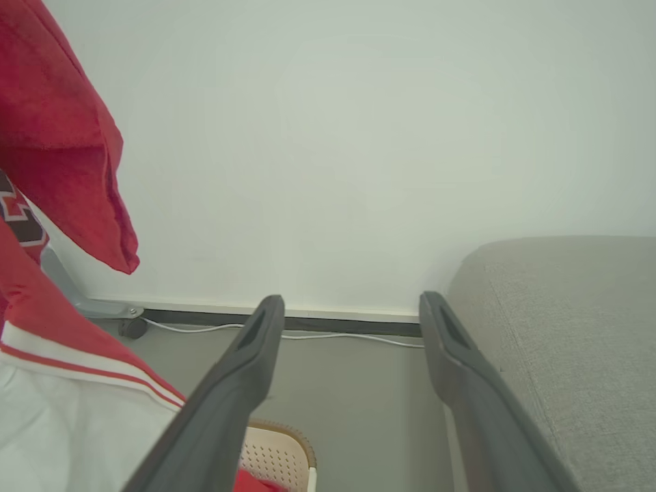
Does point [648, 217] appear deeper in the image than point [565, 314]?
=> yes
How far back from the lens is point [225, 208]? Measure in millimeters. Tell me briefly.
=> Depth: 759 millimeters.
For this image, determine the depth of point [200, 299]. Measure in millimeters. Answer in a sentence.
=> The camera is 904 millimeters from point [200, 299].
